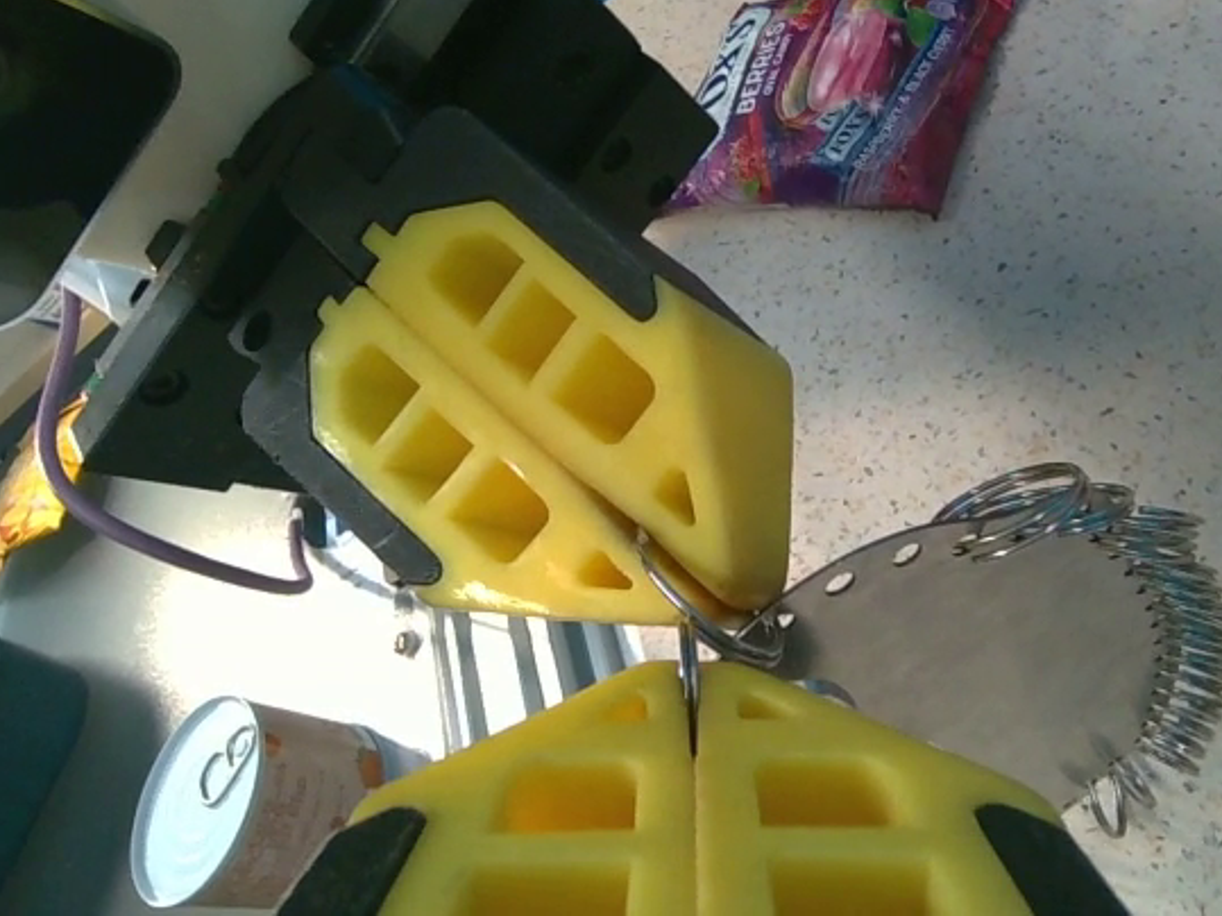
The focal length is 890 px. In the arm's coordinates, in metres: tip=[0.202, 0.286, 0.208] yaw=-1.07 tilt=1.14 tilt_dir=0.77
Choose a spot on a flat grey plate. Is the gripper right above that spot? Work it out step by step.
Flat grey plate: pixel (996, 656)
Spot straight below the gripper: (1076, 880)
Error right in the picture ≈ 0.020 m (measured in the arm's xy plane; from this camera angle, the point appears left of the landing spot)
Error up in the picture ≈ 0.018 m
Picture right, in the arm's axes = (cos(yaw), sin(yaw)) = (cos(-1.07), sin(-1.07)) = (0.480, -0.877)
Picture up, in the arm's axes = (-sin(yaw), cos(yaw)) = (0.877, 0.480)
Move = error right · picture right + error up · picture up = 0.020 · (0.480, -0.877) + 0.018 · (0.877, 0.480) = (0.025, -0.009) m
Target = tip + move = (0.202, 0.286) + (0.025, -0.009) = (0.227, 0.277) m
Distance to move = √(0.025² + (-0.009)²) = 0.027 m
Lined up (within 0.02 m)? 0.027 ≥ 0.02, so no
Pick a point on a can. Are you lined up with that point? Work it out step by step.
Can: pixel (225, 826)
Spot straight below the gripper: (1076, 880)
Error right in the picture ≈ -0.275 m
Error up in the picture ≈ 0.026 m
Picture right, in the arm's axes = (cos(yaw), sin(yaw)) = (cos(-1.07), sin(-1.07)) = (0.480, -0.877)
Picture up, in the arm's axes = (-sin(yaw), cos(yaw)) = (0.877, 0.480)
Move = error right · picture right + error up · picture up = -0.275 · (0.480, -0.877) + 0.026 · (0.877, 0.480) = (-0.109, 0.254) m
Target = tip + move = (0.202, 0.286) + (-0.109, 0.254) = (0.093, 0.540) m
Distance to move = √((-0.109)² + 0.254²) = 0.276 m
Lined up (within 0.02 m)? 0.276 ≥ 0.02, so no
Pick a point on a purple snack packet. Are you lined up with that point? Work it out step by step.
Purple snack packet: pixel (853, 53)
Spot straight below the gripper: (1076, 880)
Error right in the picture ≈ -0.008 m
Error up in the picture ≈ 0.316 m
Picture right, in the arm's axes = (cos(yaw), sin(yaw)) = (cos(-1.07), sin(-1.07)) = (0.480, -0.877)
Picture up, in the arm's axes = (-sin(yaw), cos(yaw)) = (0.877, 0.480)
Move = error right · picture right + error up · picture up = -0.008 · (0.480, -0.877) + 0.316 · (0.877, 0.480) = (0.273, 0.159) m
Target = tip + move = (0.202, 0.286) + (0.273, 0.159) = (0.475, 0.445) m
Distance to move = √(0.273² + 0.159²) = 0.316 m
Lined up (within 0.02 m)? 0.316 ≥ 0.02, so no
